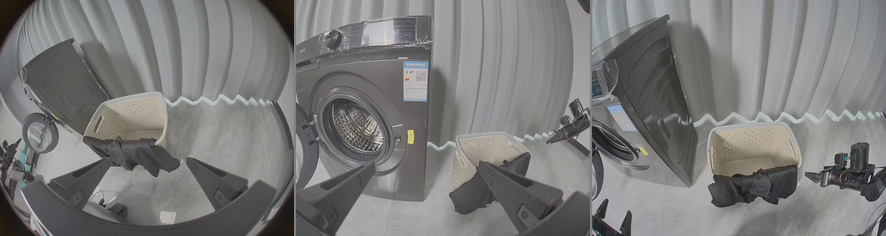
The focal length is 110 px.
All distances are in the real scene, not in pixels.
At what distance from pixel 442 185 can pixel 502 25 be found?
4.466 ft

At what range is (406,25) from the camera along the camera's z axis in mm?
214

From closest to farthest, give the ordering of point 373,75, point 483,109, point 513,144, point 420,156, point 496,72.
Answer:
point 373,75
point 420,156
point 513,144
point 496,72
point 483,109

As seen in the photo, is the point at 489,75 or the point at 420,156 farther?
the point at 489,75

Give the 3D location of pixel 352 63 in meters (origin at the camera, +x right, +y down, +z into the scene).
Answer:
(-0.260, -0.156, 0.225)

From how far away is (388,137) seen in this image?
0.35 metres

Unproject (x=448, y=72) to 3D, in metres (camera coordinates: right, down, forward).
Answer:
(0.046, -0.340, 0.781)

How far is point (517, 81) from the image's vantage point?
98.3cm

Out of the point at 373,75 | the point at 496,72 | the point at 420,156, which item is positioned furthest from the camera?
the point at 496,72

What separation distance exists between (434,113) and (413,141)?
0.61 metres

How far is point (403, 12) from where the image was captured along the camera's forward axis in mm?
557

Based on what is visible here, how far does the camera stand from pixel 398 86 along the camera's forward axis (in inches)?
11.02

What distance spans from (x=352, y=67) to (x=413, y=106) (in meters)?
0.22

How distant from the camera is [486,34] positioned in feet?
2.47

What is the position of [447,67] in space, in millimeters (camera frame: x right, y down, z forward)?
(39, -373, 772)

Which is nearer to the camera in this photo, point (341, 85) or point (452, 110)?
point (341, 85)

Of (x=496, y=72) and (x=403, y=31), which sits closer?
(x=403, y=31)

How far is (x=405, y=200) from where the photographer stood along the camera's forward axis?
0.53 metres

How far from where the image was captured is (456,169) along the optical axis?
61.9cm

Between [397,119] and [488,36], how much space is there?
0.97m

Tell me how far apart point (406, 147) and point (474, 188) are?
1.126 feet

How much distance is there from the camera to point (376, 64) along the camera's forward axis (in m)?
0.24

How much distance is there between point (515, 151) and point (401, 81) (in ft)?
2.41
